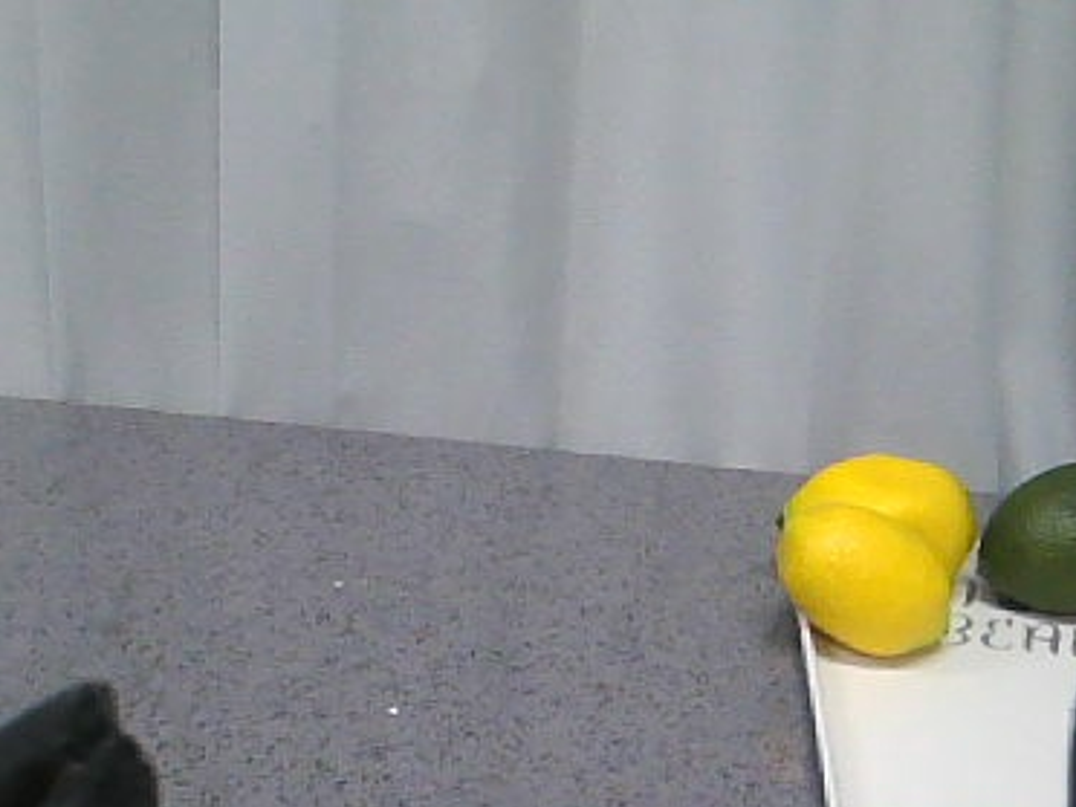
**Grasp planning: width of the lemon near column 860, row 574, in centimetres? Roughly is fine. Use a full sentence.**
The width across the lemon near column 860, row 574 works out to 6 cm.

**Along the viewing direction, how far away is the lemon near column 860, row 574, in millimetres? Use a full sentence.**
The lemon near column 860, row 574 is at a depth of 576 mm.

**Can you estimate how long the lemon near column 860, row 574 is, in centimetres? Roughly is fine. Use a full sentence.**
In real life, the lemon near column 860, row 574 is about 8 cm long.

